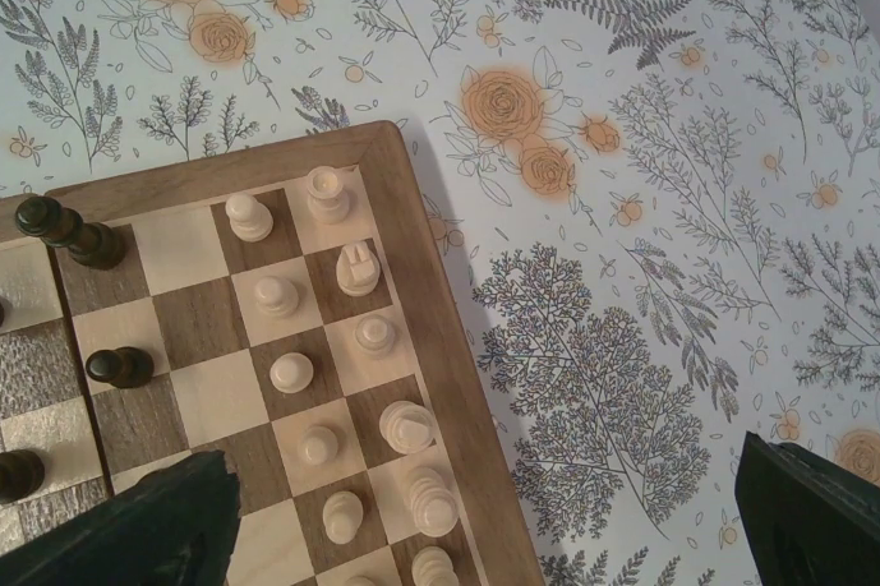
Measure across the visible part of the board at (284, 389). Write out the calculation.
Actual span: about 14.4 cm
Edges: (99, 434), (467, 346)
Span in pixels = sqrt((467 - 99)^2 + (434 - 346)^2) = 378 px
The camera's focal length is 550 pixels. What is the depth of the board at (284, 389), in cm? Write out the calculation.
Distance = focal length * actual span / span in pixels = 550 * 14.4 / 378 = 21.0 cm
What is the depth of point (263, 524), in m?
0.21
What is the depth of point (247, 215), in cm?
20.9
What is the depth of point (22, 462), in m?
0.19
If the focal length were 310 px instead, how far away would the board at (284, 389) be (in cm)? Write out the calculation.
Distance = focal length * actual span / span in pixels = 310 * 14.4 / 378 = 11.8 cm
